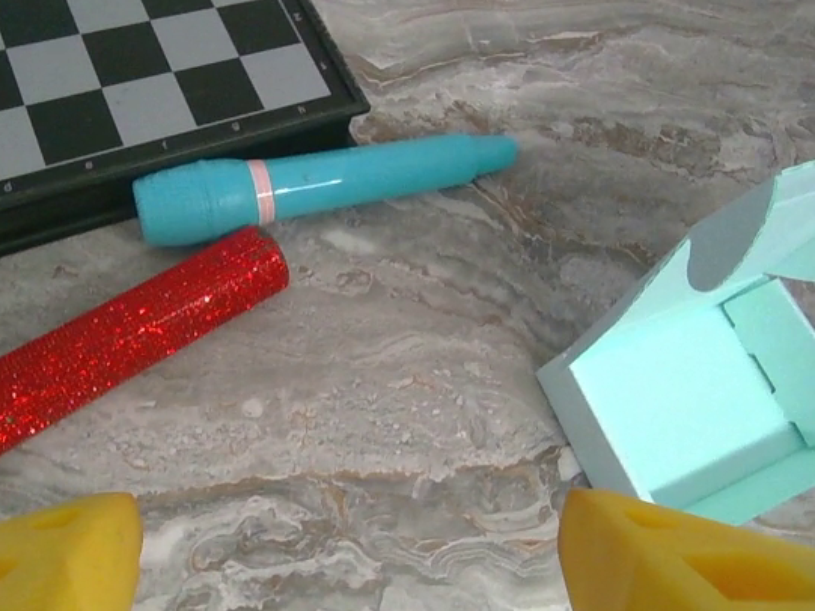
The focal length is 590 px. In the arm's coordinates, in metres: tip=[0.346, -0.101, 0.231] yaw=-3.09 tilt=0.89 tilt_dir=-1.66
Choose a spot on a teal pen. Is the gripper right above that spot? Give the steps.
Teal pen: pixel (198, 202)
Going straight down, the gripper lands at: (274, 560)
Offset right in the image ≈ -0.050 m
Offset up in the image ≈ 0.168 m
Image right, in the arm's axes = (cos(yaw), sin(yaw)) = (cos(-3.09), sin(-3.09)) = (-0.999, -0.052)
Image up, in the arm's axes = (-sin(yaw), cos(yaw)) = (0.052, -0.999)
Move = offset right × image right + offset up × image up = -0.050 × (-0.999, -0.052) + 0.168 × (0.052, -0.999) = (0.059, -0.165) m
New position = tip + move = (0.346, -0.101) + (0.059, -0.165) = (0.405, -0.266) m
Distance to move = √(0.059² + (-0.165)²) = 0.175 m
Lined up (within 0.02 m)? 0.175 ≥ 0.02, so no
